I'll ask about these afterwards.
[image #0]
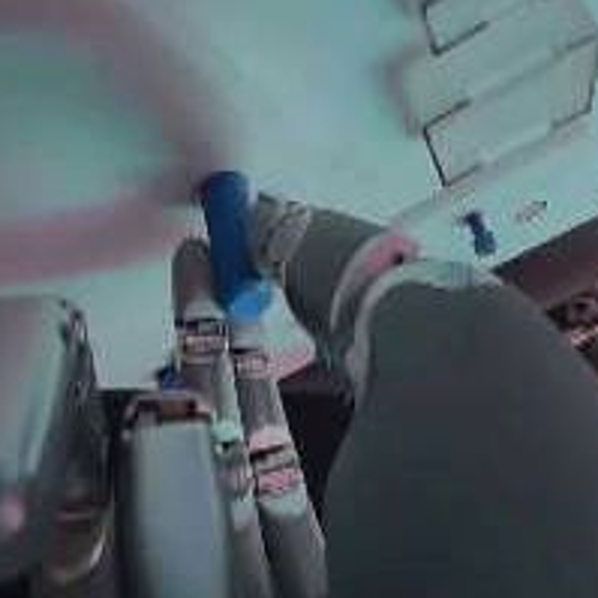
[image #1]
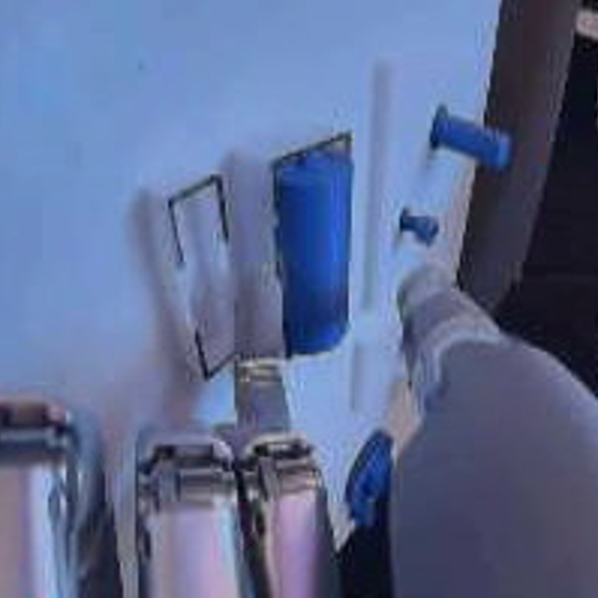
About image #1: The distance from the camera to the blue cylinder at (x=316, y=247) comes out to 14.0 cm.
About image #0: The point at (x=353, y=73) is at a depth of 12.8 cm.
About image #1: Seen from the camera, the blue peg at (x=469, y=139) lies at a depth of 20.5 cm.
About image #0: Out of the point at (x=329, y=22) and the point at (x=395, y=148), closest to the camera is the point at (x=329, y=22).
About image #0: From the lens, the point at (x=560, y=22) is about 10.1 cm away.
